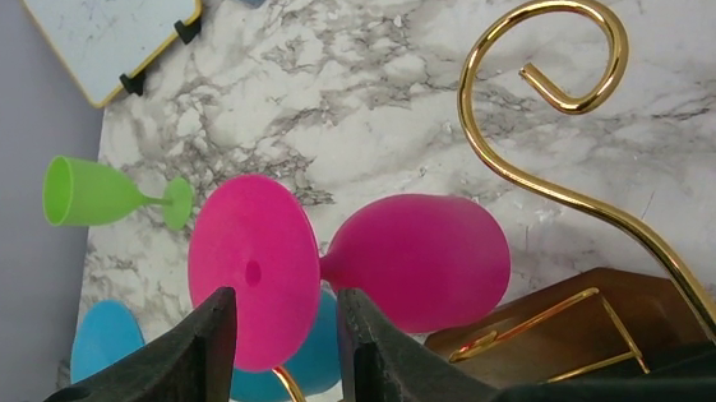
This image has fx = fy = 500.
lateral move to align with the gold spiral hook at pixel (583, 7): Right 80mm.
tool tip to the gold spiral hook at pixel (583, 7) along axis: 48mm.
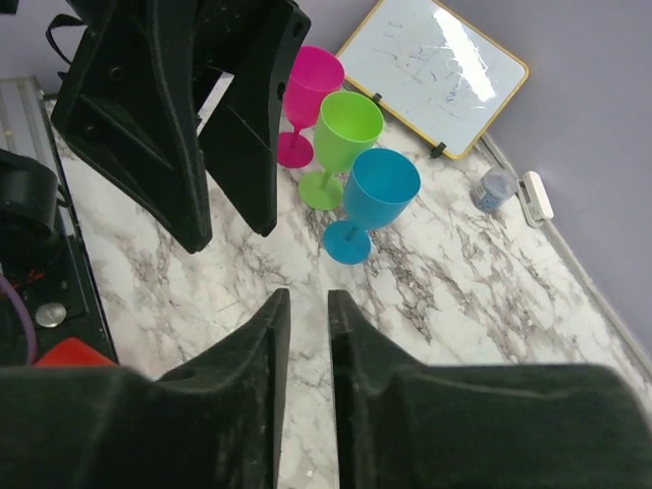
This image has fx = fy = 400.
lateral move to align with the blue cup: Right 84mm.
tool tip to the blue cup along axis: 313mm.
